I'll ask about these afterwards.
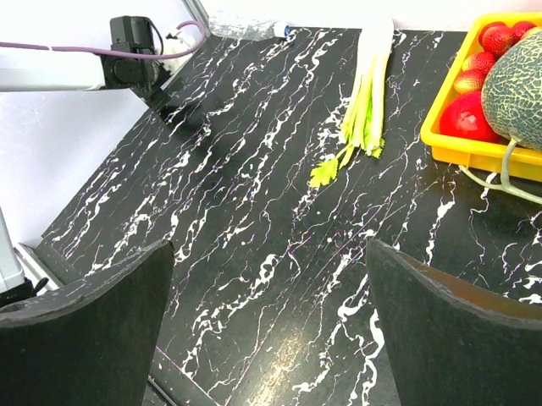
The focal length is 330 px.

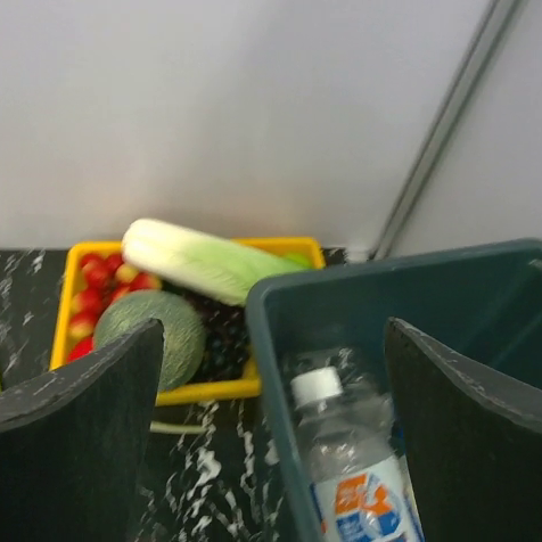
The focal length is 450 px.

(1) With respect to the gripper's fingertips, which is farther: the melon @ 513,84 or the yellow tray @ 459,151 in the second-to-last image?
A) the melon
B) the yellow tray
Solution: B
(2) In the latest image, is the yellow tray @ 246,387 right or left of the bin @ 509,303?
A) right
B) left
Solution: B
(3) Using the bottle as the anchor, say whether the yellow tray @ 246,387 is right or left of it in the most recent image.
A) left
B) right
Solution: A
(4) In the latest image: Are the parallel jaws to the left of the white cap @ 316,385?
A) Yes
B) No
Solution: A
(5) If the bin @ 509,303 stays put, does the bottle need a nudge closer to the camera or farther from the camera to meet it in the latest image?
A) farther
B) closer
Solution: A
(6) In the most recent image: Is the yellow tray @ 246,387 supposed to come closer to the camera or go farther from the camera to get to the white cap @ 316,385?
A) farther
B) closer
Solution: B
